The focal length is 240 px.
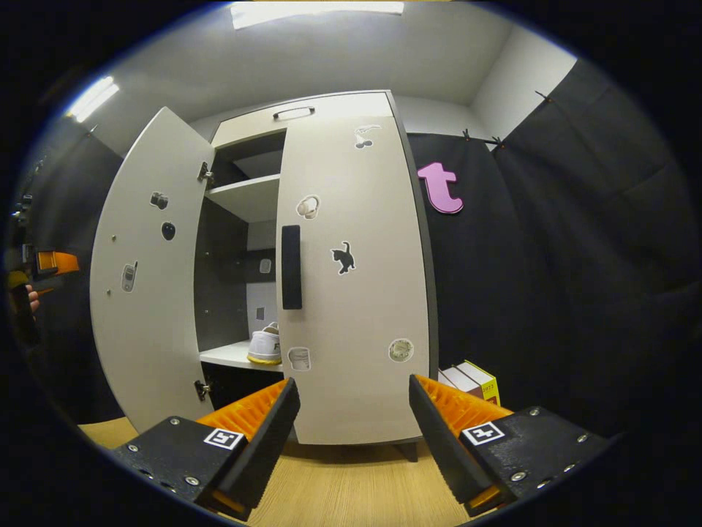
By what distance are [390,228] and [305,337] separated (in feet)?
0.852

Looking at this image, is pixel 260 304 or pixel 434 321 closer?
pixel 434 321

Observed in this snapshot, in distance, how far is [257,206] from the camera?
25.03 inches

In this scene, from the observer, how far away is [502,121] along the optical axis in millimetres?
1161

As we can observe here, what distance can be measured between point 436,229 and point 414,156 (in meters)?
0.422

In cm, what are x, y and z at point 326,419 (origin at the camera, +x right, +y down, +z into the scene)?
(-4.6, 33.1, 34.5)

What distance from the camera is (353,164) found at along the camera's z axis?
0.436m

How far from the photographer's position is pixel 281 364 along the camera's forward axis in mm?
435

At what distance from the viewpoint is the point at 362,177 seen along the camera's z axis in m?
0.427

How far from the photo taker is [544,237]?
26.54 inches

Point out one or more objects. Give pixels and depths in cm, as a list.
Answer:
- cabinet shelf (227, 356): 45.4 cm

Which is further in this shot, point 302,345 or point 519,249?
point 519,249

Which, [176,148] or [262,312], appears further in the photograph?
[262,312]

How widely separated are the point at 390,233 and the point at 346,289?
133mm

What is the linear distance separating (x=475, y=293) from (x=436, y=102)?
6.467 feet

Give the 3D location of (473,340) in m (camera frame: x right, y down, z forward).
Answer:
(0.457, 0.322, 0.741)

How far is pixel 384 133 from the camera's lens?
452 millimetres

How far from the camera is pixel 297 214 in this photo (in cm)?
41.7
